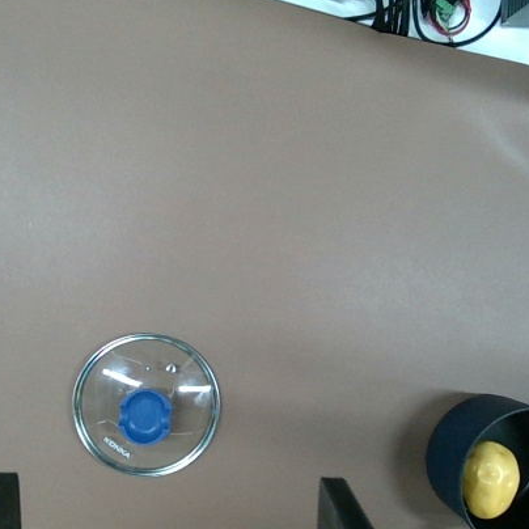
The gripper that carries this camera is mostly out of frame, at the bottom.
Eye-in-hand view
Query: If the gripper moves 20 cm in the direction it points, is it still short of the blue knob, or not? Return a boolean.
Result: true
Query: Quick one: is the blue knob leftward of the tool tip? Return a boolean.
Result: true
